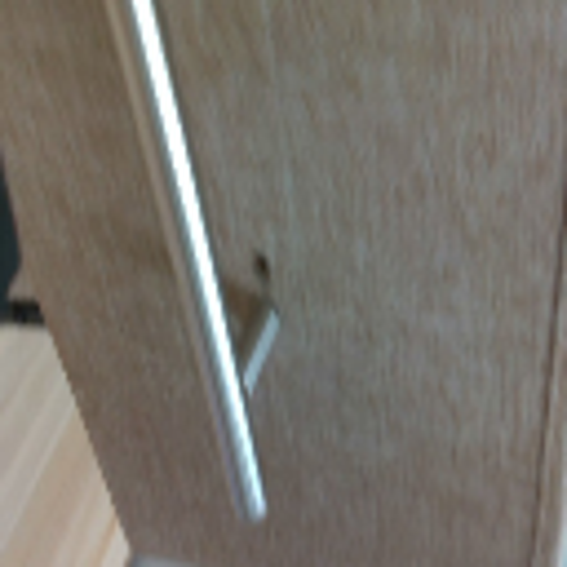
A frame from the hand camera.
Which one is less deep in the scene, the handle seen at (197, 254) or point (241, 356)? It looks like the handle seen at (197, 254) is nearer.
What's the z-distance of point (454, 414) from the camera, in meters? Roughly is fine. 0.18 meters from the camera.
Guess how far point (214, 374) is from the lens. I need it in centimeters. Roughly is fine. The camera is 16 centimeters from point (214, 374).
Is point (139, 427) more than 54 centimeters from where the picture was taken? No.
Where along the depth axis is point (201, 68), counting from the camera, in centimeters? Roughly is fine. It's about 15 centimeters away.
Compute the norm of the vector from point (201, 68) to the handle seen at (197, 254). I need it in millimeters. Around 41 millimeters.
